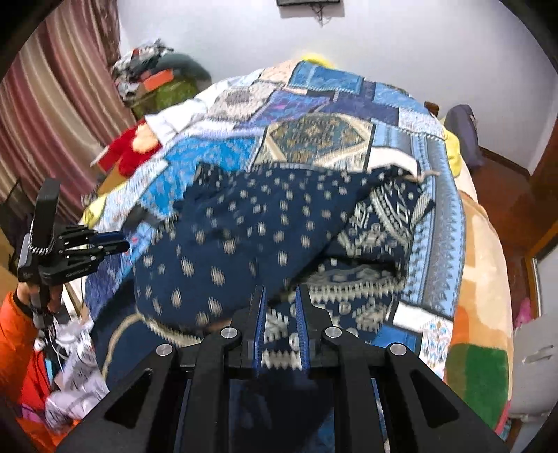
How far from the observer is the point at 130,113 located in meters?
1.280

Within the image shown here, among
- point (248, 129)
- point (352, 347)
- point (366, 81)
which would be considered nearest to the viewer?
point (352, 347)

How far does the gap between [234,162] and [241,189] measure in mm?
180

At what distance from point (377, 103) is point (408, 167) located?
34.2 centimetres

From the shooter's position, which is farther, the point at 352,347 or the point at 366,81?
the point at 366,81

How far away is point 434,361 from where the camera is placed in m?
0.147

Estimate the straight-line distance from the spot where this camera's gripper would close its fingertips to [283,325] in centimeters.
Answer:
5.8

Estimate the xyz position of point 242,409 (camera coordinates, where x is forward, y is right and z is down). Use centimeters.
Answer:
(12.6, -3.0, 13.8)

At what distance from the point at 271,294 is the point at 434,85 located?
1692mm

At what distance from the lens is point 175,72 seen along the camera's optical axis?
1158mm

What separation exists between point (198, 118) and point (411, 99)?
757 millimetres

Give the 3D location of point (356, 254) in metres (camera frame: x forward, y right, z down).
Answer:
(0.224, 0.083, 0.022)

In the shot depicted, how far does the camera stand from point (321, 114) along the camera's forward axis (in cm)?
43.3

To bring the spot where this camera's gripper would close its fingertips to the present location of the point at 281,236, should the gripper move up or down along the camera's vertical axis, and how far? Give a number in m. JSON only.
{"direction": "up", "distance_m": 0.035}

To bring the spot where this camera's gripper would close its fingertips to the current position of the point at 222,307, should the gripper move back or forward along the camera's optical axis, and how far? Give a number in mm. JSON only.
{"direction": "forward", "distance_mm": 48}

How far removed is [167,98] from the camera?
3.979 ft

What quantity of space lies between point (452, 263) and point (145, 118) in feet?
3.127

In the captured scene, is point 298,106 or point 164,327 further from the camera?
point 298,106

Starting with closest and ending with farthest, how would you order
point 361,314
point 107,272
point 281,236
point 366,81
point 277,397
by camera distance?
point 277,397 → point 361,314 → point 281,236 → point 107,272 → point 366,81

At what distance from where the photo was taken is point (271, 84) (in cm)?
64.0

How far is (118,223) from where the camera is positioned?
1.266 ft

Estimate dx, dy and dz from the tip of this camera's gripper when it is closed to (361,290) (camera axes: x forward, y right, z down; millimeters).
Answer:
(69, 79, 19)

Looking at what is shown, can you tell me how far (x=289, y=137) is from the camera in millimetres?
426

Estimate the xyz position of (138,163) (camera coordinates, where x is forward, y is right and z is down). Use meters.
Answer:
(0.572, -0.475, -0.238)

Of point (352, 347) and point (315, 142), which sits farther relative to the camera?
point (315, 142)

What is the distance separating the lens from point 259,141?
471 mm

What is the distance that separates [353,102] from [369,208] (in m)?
0.404
